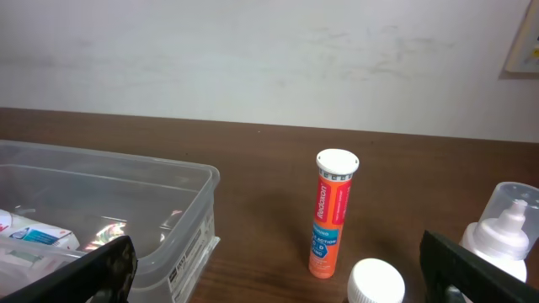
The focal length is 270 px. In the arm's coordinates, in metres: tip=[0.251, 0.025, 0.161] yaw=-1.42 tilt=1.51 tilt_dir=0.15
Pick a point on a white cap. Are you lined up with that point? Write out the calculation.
White cap: at (375, 281)
Spot straight below the gripper: below the image
Error right in the image ≈ 0.061 m
Error up in the image ≈ 0.032 m
Image right, in the arm's axes = (cos(yaw), sin(yaw)) = (cos(-1.42), sin(-1.42)) = (0.150, -0.989)
Image up, in the arm's axes = (-sin(yaw), cos(yaw)) = (0.989, 0.150)
Move = error right × image right + error up × image up = 0.061 × (0.150, -0.989) + 0.032 × (0.989, 0.150) = (0.041, -0.056) m
New position = tip + move = (0.251, 0.025) + (0.041, -0.056) = (0.292, -0.031) m
Distance to move = √(0.041² + (-0.056)²) = 0.069 m
Lined up (within 0.02 m)? 0.069 ≥ 0.02, so no
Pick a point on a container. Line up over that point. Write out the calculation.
Container: at (338, 162)
Spot straight below the gripper: below the image
Error right in the image ≈ 0.057 m
Error up in the image ≈ 0.122 m
Image right, in the arm's axes = (cos(yaw), sin(yaw)) = (cos(-1.42), sin(-1.42)) = (0.150, -0.989)
Image up, in the arm's axes = (-sin(yaw), cos(yaw)) = (0.989, 0.150)
Move = error right × image right + error up × image up = 0.057 × (0.150, -0.989) + 0.122 × (0.989, 0.150) = (0.129, -0.038) m
New position = tip + move = (0.251, 0.025) + (0.129, -0.038) = (0.380, -0.013) m
Distance to move = √(0.129² + (-0.038)²) = 0.134 m
Lined up to begin with (within 0.02 m)? 0.134 ≥ 0.02, so no
